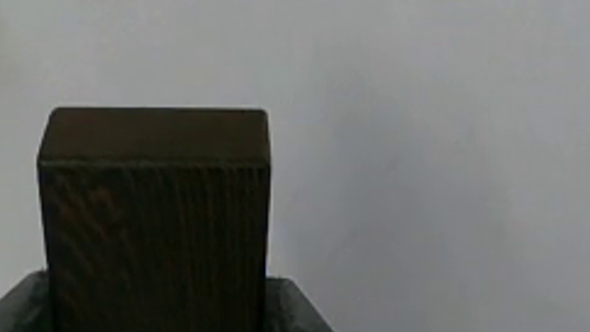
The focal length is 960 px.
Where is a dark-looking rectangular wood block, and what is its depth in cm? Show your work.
Position in the image: (152, 194)
Edges: (52, 291), (262, 291)
Apparent size = 262 - 52 = 210 px
Real size ≈ 2.9 cm
Distance = focal length * real size / apparent size = 960 * 2.9 / 210 = 13.3 cm
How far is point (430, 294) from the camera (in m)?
0.248
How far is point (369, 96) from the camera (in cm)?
23.2
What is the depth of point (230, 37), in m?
0.231
